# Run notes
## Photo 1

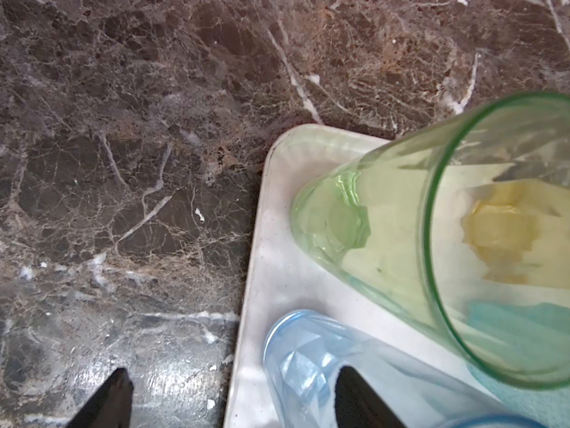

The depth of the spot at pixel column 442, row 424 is one hundred three millimetres.
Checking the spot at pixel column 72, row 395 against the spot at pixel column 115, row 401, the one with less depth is the spot at pixel column 115, row 401.
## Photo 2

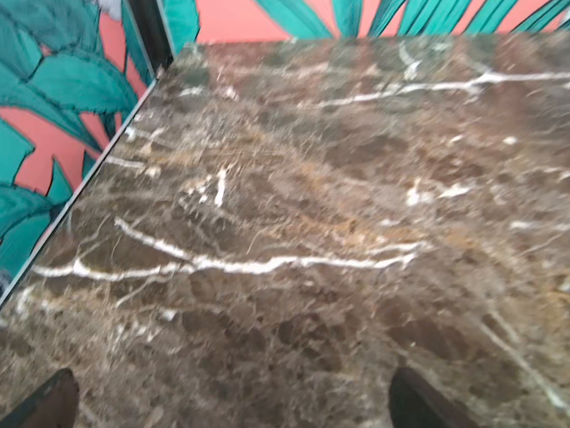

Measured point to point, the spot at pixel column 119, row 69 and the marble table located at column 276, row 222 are three hundred eighteen millimetres apart.
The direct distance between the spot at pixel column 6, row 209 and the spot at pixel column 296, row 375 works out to two hundred eighty-three millimetres.
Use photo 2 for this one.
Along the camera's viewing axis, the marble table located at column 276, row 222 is two hundred forty-six millimetres out.
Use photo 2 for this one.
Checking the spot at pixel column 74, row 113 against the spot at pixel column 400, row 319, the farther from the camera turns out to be the spot at pixel column 74, row 113.
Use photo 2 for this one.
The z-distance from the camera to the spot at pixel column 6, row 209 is two hundred fifty-five millimetres.
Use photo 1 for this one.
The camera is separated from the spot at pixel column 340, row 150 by two hundred forty-one millimetres.
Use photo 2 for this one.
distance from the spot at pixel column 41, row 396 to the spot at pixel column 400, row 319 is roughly one hundred eighty-two millimetres
